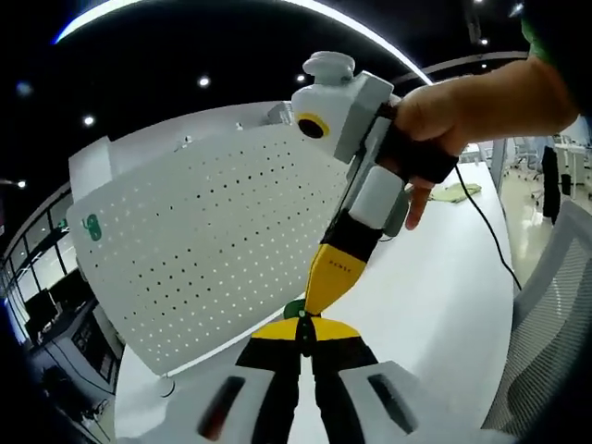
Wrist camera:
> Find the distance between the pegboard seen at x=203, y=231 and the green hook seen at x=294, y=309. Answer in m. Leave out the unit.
0.246
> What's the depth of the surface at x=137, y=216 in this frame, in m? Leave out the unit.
0.234
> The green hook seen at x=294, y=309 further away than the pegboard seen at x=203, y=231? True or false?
false
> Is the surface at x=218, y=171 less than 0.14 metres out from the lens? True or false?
false
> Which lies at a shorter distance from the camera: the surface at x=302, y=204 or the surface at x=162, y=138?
surface at x=302, y=204
